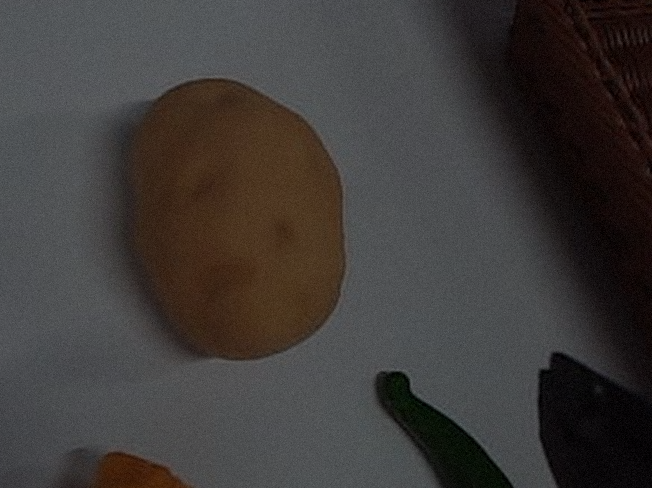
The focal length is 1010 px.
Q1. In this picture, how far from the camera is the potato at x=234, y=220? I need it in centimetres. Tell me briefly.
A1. The potato at x=234, y=220 sits 29cm from the camera.

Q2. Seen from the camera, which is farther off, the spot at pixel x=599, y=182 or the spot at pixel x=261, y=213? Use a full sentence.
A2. Between the spot at pixel x=599, y=182 and the spot at pixel x=261, y=213, the object deeper in the scene is the spot at pixel x=599, y=182.

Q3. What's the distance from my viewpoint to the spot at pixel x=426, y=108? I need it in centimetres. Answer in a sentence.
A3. The distance from the camera to the spot at pixel x=426, y=108 comes out to 43cm.

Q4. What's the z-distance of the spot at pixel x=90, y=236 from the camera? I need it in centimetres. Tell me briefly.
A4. The spot at pixel x=90, y=236 sits 34cm from the camera.

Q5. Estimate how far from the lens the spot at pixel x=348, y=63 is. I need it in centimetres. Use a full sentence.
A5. The spot at pixel x=348, y=63 appears at a camera distance of 42cm.

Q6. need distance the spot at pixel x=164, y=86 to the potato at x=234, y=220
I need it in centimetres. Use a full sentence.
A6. A string stretched from the spot at pixel x=164, y=86 to the potato at x=234, y=220 would measure 10cm.

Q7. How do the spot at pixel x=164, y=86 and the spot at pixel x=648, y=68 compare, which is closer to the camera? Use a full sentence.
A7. Between the spot at pixel x=164, y=86 and the spot at pixel x=648, y=68, the one that comes first in depth is the spot at pixel x=164, y=86.

